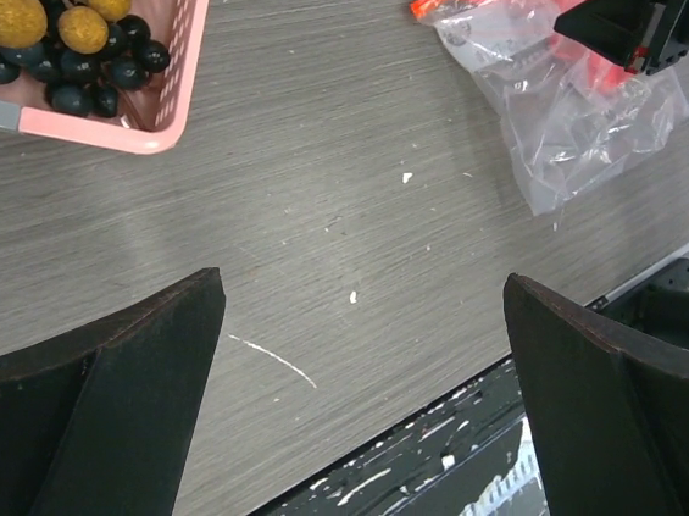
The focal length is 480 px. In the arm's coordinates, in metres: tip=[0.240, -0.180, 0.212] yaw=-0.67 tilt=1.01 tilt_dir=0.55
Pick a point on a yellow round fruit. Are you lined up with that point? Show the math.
Yellow round fruit: at (12, 18)
Spot straight below the gripper: (221, 257)
Error right in the image ≈ -0.107 m
Error up in the image ≈ 0.105 m
Image right, in the arm's axes = (cos(yaw), sin(yaw)) = (cos(-0.67), sin(-0.67)) = (0.784, -0.621)
Image up, in the arm's axes = (-sin(yaw), cos(yaw)) = (0.621, 0.784)
Move = error right × image right + error up × image up = -0.107 × (0.784, -0.621) + 0.105 × (0.621, 0.784) = (-0.019, 0.149) m
Goal = tip + move = (0.240, -0.180) + (-0.019, 0.149) = (0.221, -0.031) m
Length of the move = √((-0.019)² + 0.149²) = 0.150 m
Lined up (within 0.02 m)? 0.150 ≥ 0.02, so no
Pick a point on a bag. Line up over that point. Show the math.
Bag: at (582, 120)
Spot straight below the gripper: (221, 257)
Error right in the image ≈ 0.341 m
Error up in the image ≈ 0.135 m
Image right, in the arm's axes = (cos(yaw), sin(yaw)) = (cos(-0.67), sin(-0.67)) = (0.784, -0.621)
Image up, in the arm's axes = (-sin(yaw), cos(yaw)) = (0.621, 0.784)
Move = error right × image right + error up × image up = 0.341 × (0.784, -0.621) + 0.135 × (0.621, 0.784) = (0.351, -0.106) m
Goal = tip + move = (0.240, -0.180) + (0.351, -0.106) = (0.591, -0.286) m
Length of the move = √(0.351² + (-0.106)²) = 0.367 m
Already lined up (within 0.02 m)? 0.367 ≥ 0.02, so no
